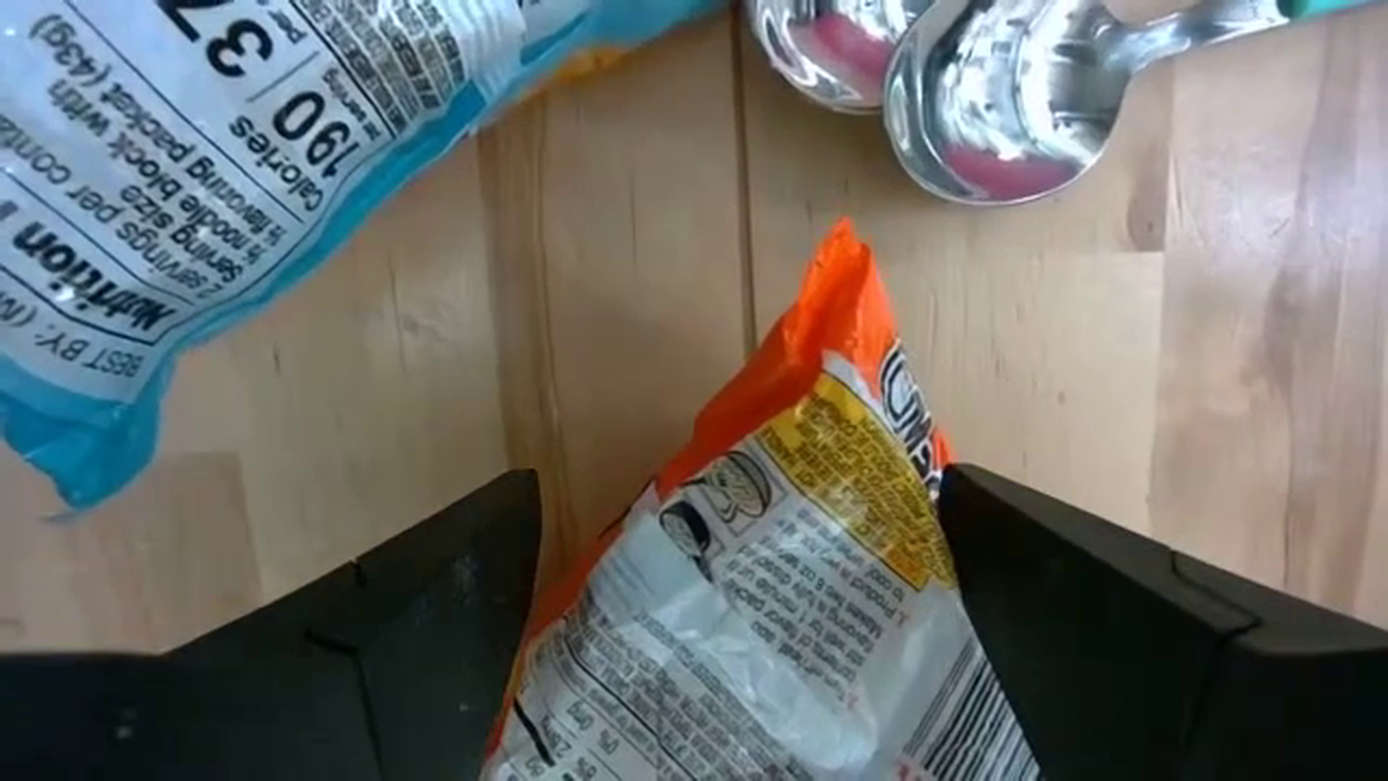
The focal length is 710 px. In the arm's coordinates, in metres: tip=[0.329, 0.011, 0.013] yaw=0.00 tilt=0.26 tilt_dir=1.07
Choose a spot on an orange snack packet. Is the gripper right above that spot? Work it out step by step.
Orange snack packet: at (792, 586)
Where the gripper would land: (762, 513)
Gap right in the picture ≈ 0.001 m
Gap up in the picture ≈ -0.006 m
Picture right, in the arm's axes = (cos(yaw), sin(yaw)) = (cos(0.00), sin(0.00)) = (1.000, 0.000)
Picture up, in the arm's axes = (-sin(yaw), cos(yaw)) = (0.000, 1.000)
Move = gap right × picture right + gap up × picture up = 0.001 × (1.000, 0.000) + (-0.006) × (0.000, 1.000) = (0.001, -0.006) m
Goal = tip + move = (0.329, 0.011) + (0.001, -0.006) = (0.330, 0.005) m
Distance to move = √(0.001² + (-0.006)²) = 0.006 m
Lined up (within 0.02 m)? 0.006 < 0.02, so yes
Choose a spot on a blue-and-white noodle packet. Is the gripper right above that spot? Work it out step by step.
Blue-and-white noodle packet: at (239, 161)
Where the gripper would land: (762, 513)
Gap right in the picture ≈ -0.060 m
Gap up in the picture ≈ 0.046 m
Picture right, in the arm's axes = (cos(yaw), sin(yaw)) = (cos(0.00), sin(0.00)) = (1.000, 0.000)
Picture up, in the arm's axes = (-sin(yaw), cos(yaw)) = (0.000, 1.000)
Move = gap right × picture right + gap up × picture up = -0.060 × (1.000, 0.000) + 0.046 × (0.000, 1.000) = (-0.060, 0.046) m
Goal = tip + move = (0.329, 0.011) + (-0.060, 0.046) = (0.269, 0.057) m
Distance to move = √((-0.060)² + 0.046²) = 0.076 m
Lined up (within 0.02 m)? 0.076 ≥ 0.02, so no
